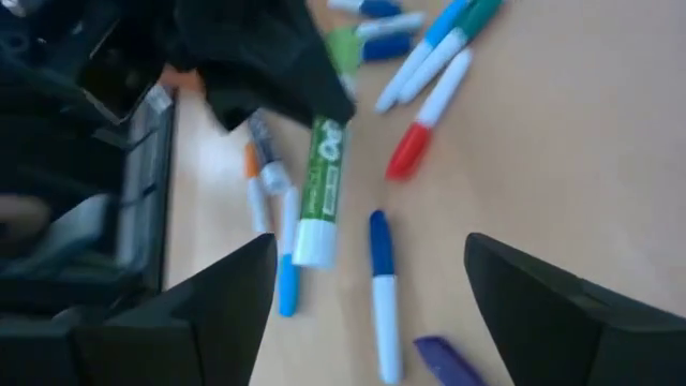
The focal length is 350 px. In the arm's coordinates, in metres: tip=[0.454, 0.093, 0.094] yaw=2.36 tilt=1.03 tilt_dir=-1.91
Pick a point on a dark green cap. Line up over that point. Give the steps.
Dark green cap: at (475, 17)
Where the gripper would land: (463, 300)
Gap right in the picture: about 0.042 m
Gap up in the picture: about 0.155 m
Picture right, in the arm's axes = (cos(yaw), sin(yaw)) = (cos(2.36), sin(2.36)) = (-0.710, 0.704)
Picture up, in the arm's axes = (-sin(yaw), cos(yaw)) = (-0.704, -0.710)
Move = gap right * picture right + gap up * picture up = 0.042 * (-0.710, 0.704) + 0.155 * (-0.704, -0.710) = (-0.139, -0.080) m
New position = tip + move = (0.454, 0.093) + (-0.139, -0.080) = (0.315, 0.013) m
Distance to move = sqrt((-0.139)^2 + (-0.080)^2) = 0.160 m
Lined up to begin with (within 0.02 m)? 0.160 >= 0.02, so no
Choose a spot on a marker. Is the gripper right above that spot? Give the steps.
Marker: at (413, 145)
Where the gripper would land: (463, 300)
Gap right in the picture: about -0.009 m
Gap up in the picture: about 0.086 m
Picture right, in the arm's axes = (cos(yaw), sin(yaw)) = (cos(2.36), sin(2.36)) = (-0.710, 0.704)
Picture up, in the arm's axes = (-sin(yaw), cos(yaw)) = (-0.704, -0.710)
Move = gap right * picture right + gap up * picture up = -0.009 * (-0.710, 0.704) + 0.086 * (-0.704, -0.710) = (-0.054, -0.067) m
New position = tip + move = (0.454, 0.093) + (-0.054, -0.067) = (0.400, 0.026) m
Distance to move = sqrt((-0.054)^2 + (-0.067)^2) = 0.086 m
Lined up (within 0.02 m)? 0.086 >= 0.02, so no
